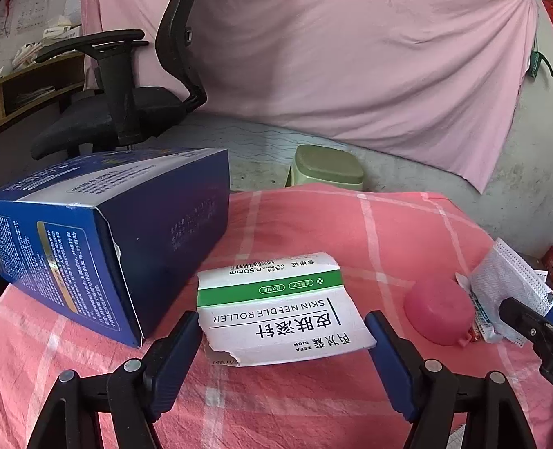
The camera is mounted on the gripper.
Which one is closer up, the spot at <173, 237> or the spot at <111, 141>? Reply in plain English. Pretty sure it's the spot at <173, 237>.
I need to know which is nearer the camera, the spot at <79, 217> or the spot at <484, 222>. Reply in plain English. Closer: the spot at <79, 217>
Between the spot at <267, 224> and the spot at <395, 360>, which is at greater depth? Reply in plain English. The spot at <267, 224>, I'd say.
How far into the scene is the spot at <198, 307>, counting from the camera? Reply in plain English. Estimated at 9.8 centimeters.
